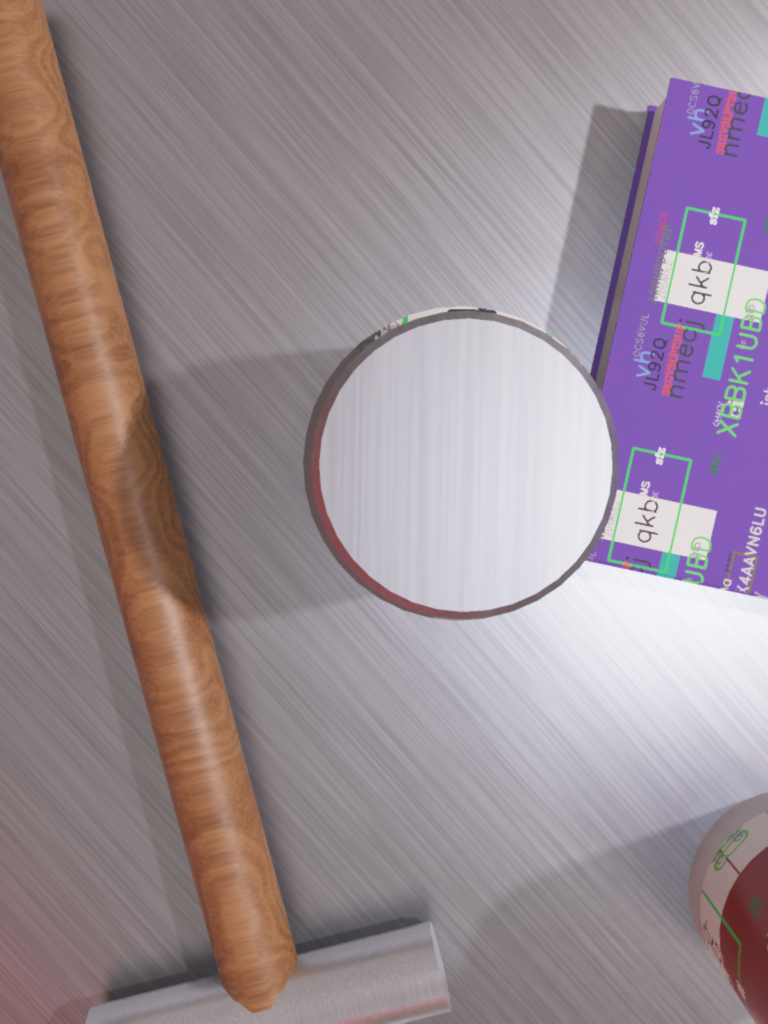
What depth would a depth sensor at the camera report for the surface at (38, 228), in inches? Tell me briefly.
The distance between the lens and the surface at (38, 228) is 13.6 in.
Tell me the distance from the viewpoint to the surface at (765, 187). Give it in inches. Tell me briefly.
The surface at (765, 187) is at a depth of 13.4 in.
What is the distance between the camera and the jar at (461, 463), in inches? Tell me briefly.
In this image, the depth of the jar at (461, 463) is roughly 10.4 in.
